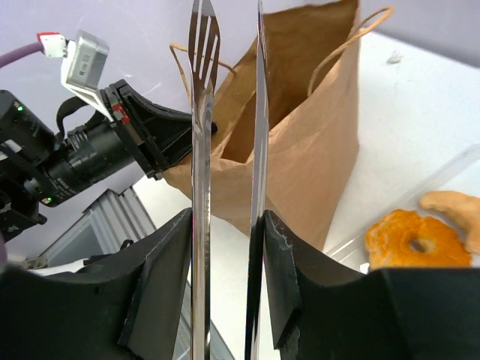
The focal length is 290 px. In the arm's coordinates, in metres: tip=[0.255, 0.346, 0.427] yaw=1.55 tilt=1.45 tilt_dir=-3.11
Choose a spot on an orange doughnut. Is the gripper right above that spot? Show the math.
Orange doughnut: at (406, 239)
Spot straight below the gripper: (329, 318)
Gap right in the image: about 0.131 m
Gap up in the image: about 0.095 m
Image right, in the arm's axes = (cos(yaw), sin(yaw)) = (cos(1.55), sin(1.55)) = (0.021, 1.000)
Image up, in the arm's axes = (-sin(yaw), cos(yaw)) = (-1.000, 0.021)
Move = gap right * image right + gap up * image up = 0.131 * (0.021, 1.000) + 0.095 * (-1.000, 0.021) = (-0.092, 0.133) m
Goal = tip + move = (0.255, 0.346) + (-0.092, 0.133) = (0.163, 0.479) m
Length of the move = sqrt((-0.092)^2 + 0.133^2) = 0.162 m
Lined up (within 0.02 m)? 0.162 >= 0.02, so no
